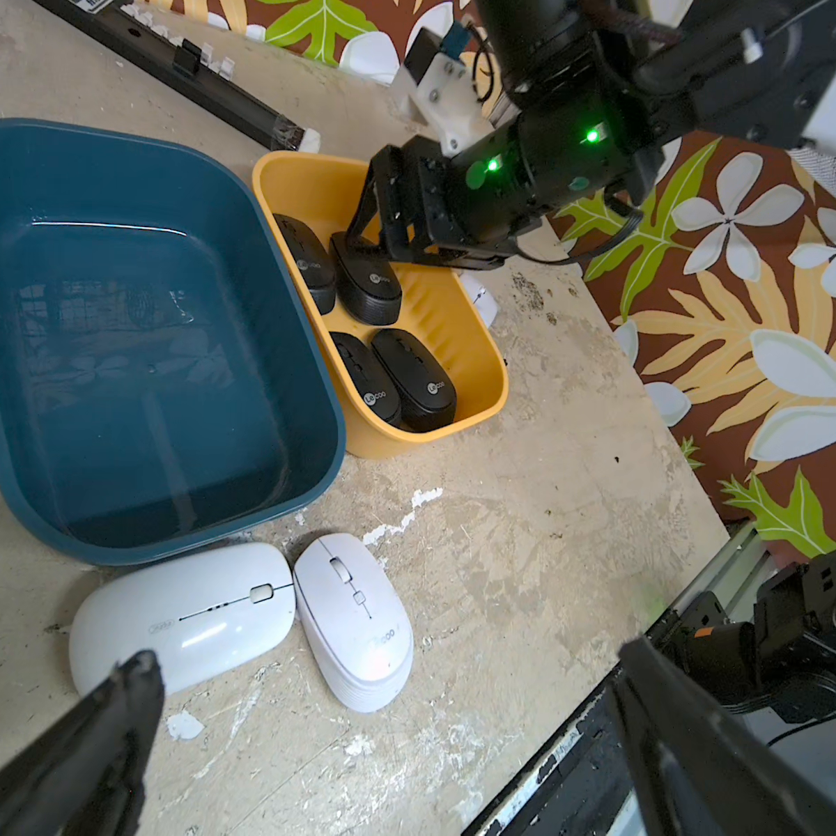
Q: Pretend the robot grabs the yellow box at (308, 187) and brings it to the blue tray at (160, 407). Does the gripper carry it left or right in the frame? Format: JSON
A: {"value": "left"}
Q: With respect to the white mouse at (202, 607), where is the yellow box at (308, 187) in depth from the camera: farther or closer? Format: JSON
A: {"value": "farther"}
Q: From the white mouse at (202, 607), is the gripper toward the left or right edge of the image? Format: JSON
A: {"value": "right"}
Q: From the blue tray at (160, 407), is the white mouse at (202, 607) down or up in the frame? Format: JSON
A: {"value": "down"}
